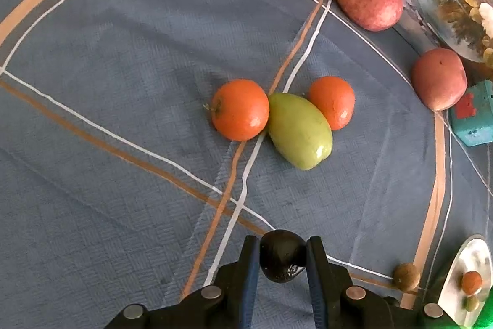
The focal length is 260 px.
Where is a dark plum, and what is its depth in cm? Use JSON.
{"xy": [280, 256], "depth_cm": 12.1}
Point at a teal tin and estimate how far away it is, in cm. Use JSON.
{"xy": [478, 114], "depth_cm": 28.2}
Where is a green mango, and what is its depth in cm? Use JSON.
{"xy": [300, 130], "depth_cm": 15.2}
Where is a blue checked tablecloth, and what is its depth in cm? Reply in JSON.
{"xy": [64, 131], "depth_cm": 11.1}
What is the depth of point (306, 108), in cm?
15.4
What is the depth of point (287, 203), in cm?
17.2
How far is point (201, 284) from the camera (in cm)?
13.7
